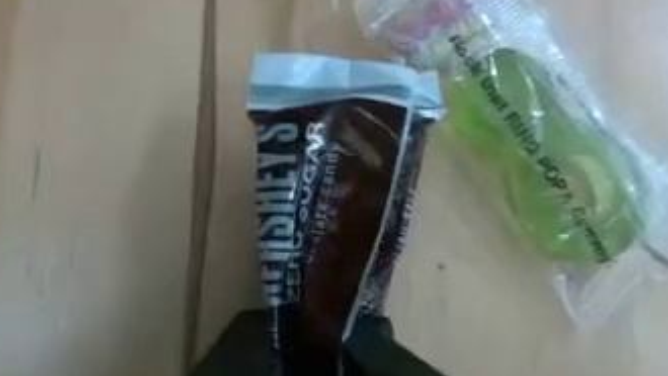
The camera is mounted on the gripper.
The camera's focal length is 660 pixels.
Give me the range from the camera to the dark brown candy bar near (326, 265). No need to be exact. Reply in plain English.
Depth: 10 cm.
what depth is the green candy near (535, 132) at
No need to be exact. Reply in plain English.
Looks like 13 cm.
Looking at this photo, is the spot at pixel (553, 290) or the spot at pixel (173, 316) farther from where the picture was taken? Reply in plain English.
Farther: the spot at pixel (553, 290)
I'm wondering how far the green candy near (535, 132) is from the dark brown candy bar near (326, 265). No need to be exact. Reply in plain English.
It's about 5 cm.
